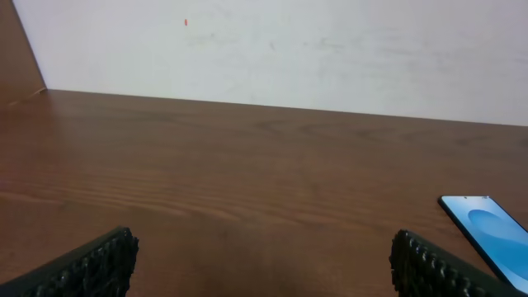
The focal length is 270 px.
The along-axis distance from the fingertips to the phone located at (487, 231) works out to 16.9 centimetres.
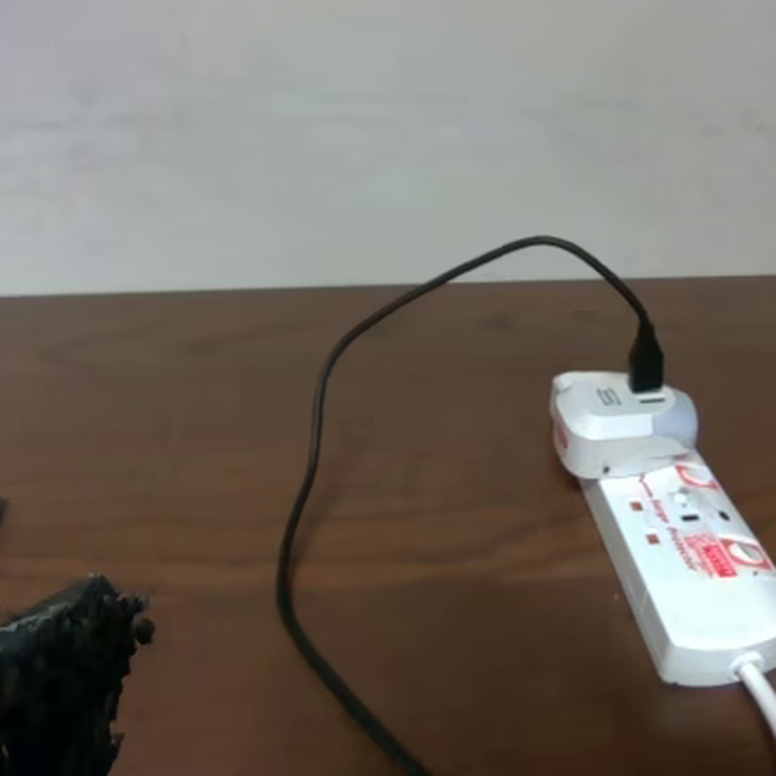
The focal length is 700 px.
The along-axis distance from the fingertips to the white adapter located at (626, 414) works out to 23.6 centimetres.
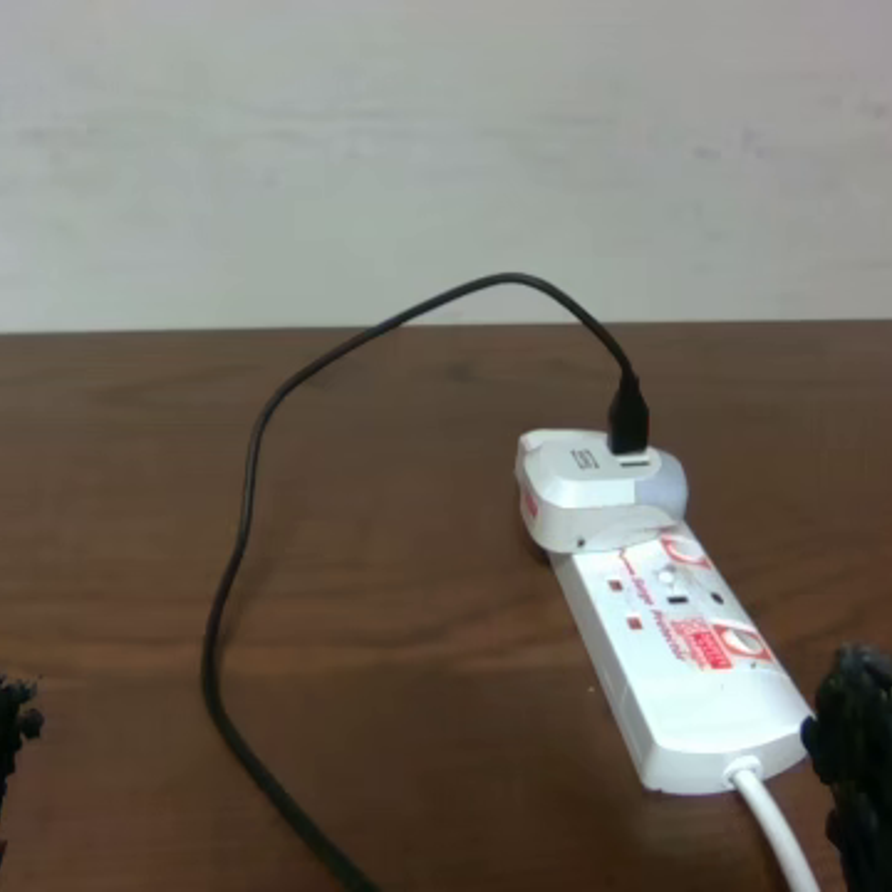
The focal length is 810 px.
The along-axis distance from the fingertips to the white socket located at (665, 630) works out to 18.2 centimetres.
